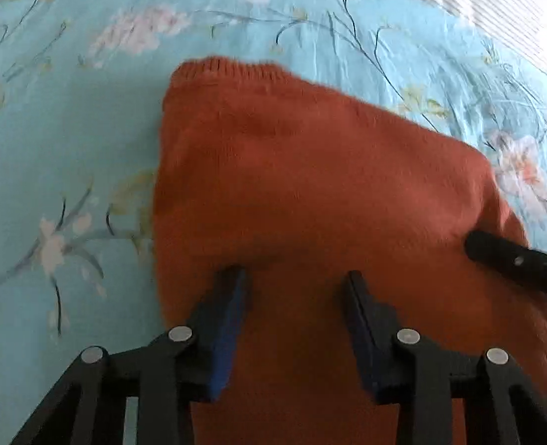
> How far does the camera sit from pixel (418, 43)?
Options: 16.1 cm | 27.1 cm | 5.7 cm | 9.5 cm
27.1 cm
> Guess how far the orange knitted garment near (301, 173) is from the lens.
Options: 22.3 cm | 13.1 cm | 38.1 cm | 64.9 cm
13.1 cm
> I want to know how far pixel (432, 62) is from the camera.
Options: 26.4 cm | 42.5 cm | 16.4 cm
26.4 cm
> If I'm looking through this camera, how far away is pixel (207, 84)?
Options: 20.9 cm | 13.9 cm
13.9 cm
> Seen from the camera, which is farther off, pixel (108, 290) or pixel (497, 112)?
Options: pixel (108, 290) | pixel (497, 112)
pixel (497, 112)
